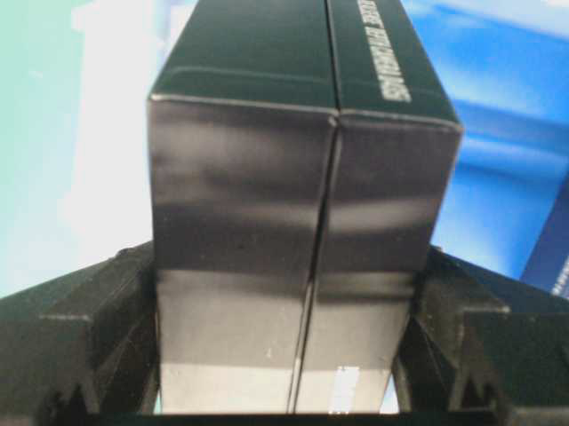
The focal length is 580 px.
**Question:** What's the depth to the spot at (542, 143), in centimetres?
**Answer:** It's 32.4 cm away.

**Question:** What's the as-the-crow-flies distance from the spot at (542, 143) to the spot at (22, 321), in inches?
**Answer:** It's about 12.0 in.

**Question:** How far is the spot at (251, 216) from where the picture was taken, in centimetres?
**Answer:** Around 10.0 cm.

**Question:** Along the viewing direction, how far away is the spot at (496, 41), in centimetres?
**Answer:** That's 30.4 cm.

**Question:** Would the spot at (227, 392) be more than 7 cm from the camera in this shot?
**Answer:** yep

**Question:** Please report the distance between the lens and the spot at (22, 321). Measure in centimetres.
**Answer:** 9.1 cm from the camera.

